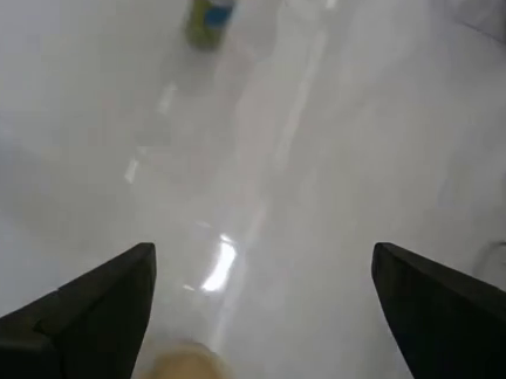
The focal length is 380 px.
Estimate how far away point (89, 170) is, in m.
0.334
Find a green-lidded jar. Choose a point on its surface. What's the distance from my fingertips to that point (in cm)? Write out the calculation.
Where the fingertips would meet: at (266, 258), depth ≈ 11.0 cm
Green-lidded jar: at (203, 11), depth ≈ 34.2 cm
Forward = object depth - fingertip depth = 34.2 - 11.0 = 23.2 cm
Right of the fingertips ≈ -3.6 cm
Down from the fingertips ≈ -18.3 cm
Straight-line distance = sqrt(forward^2 + right^2 + down^2) = sqrt(23.2^2 + (-3.6)^2 + (-18.3)^2) = 29.8 cm
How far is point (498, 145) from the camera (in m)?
0.455
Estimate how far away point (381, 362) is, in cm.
35.3
